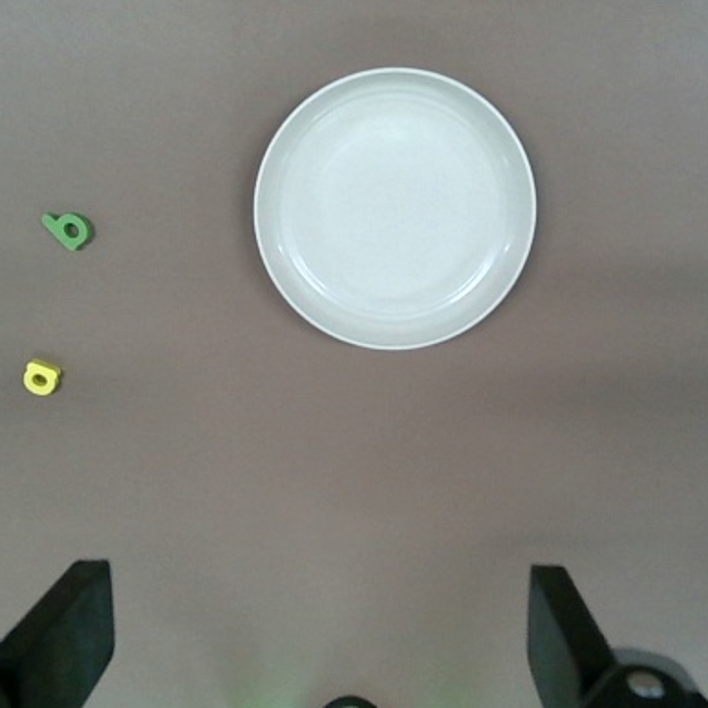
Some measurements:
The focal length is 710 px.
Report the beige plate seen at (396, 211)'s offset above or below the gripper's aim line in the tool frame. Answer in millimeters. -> It's 99 millimeters up.
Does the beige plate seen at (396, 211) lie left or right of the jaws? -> Hmm, right.
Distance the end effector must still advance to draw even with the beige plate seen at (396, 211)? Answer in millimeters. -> 367 millimeters.
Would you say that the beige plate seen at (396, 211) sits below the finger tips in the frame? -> No.
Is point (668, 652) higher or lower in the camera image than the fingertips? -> Point (668, 652) is lower in the camera image.
